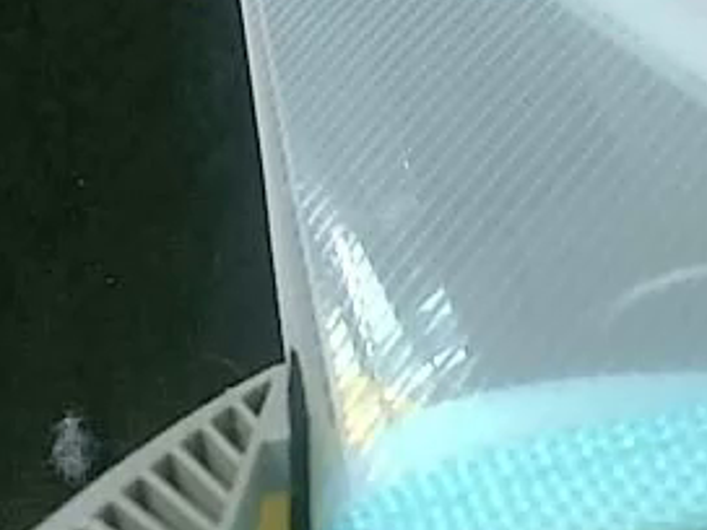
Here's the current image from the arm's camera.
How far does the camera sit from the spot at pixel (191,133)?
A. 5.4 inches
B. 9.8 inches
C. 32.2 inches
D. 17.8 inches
B. 9.8 inches
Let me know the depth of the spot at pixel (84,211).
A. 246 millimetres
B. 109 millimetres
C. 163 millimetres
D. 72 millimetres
A. 246 millimetres
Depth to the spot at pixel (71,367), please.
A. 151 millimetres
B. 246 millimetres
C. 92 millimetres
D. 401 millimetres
B. 246 millimetres
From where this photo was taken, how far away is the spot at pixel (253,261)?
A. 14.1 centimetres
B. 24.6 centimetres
B. 24.6 centimetres
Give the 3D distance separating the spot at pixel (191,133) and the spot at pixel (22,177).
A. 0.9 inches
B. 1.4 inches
B. 1.4 inches
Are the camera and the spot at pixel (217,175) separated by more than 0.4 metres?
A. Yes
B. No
B. No
